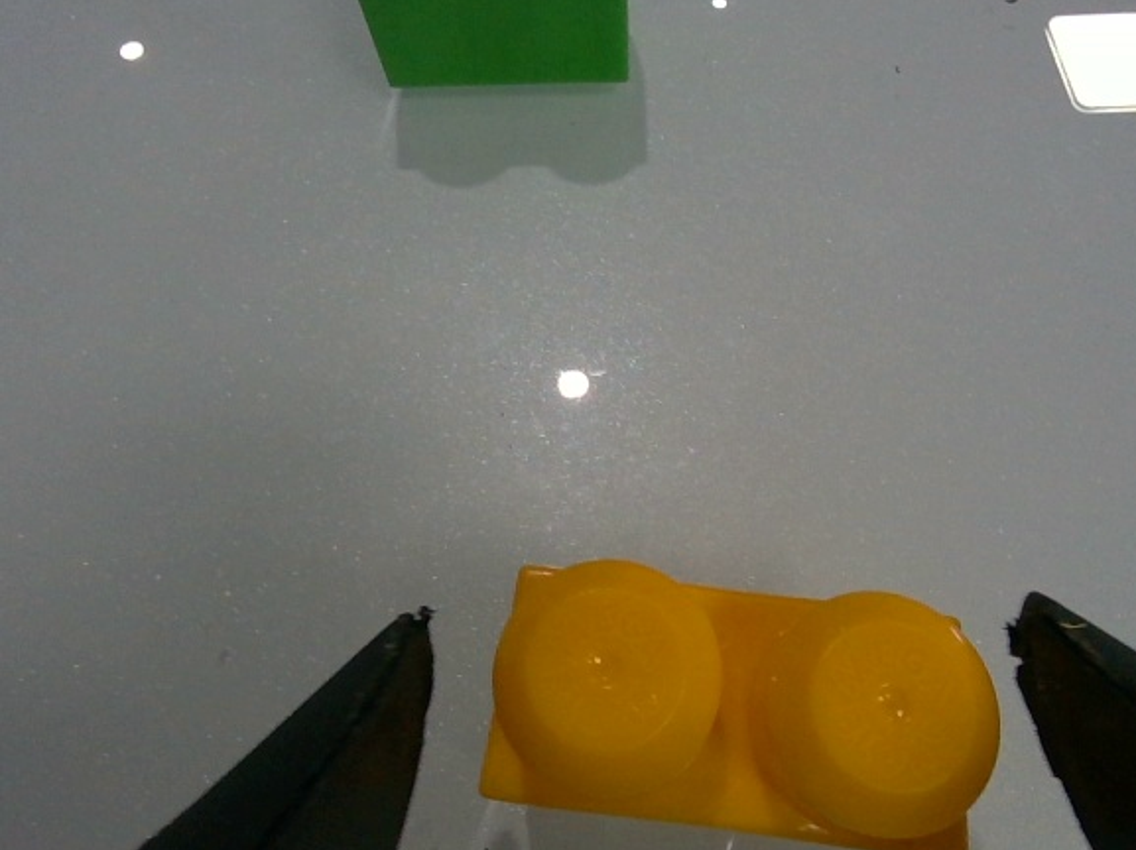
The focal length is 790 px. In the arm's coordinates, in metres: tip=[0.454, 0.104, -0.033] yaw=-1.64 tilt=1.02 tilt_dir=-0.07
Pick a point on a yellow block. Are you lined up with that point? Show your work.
Yellow block: pixel (739, 711)
Going straight down, the gripper lands at: (698, 602)
Offset right in the image ≈ 0.004 m
Offset up in the image ≈ -0.014 m
Image right, in the arm's axes = (cos(yaw), sin(yaw)) = (cos(-1.64), sin(-1.64)) = (-0.069, -0.998)
Image up, in the arm's axes = (-sin(yaw), cos(yaw)) = (0.998, -0.069)
Move = offset right · image right + offset up · image up = 0.004 · (-0.069, -0.998) + (-0.014) · (0.998, -0.069) = (-0.014, -0.003) m
Target = tip + move = (0.454, 0.104) + (-0.014, -0.003) = (0.440, 0.101) m
Distance to move = √((-0.014)² + (-0.003)²) = 0.014 m
Lined up (within 0.02 m)? 0.014 < 0.02, so yes
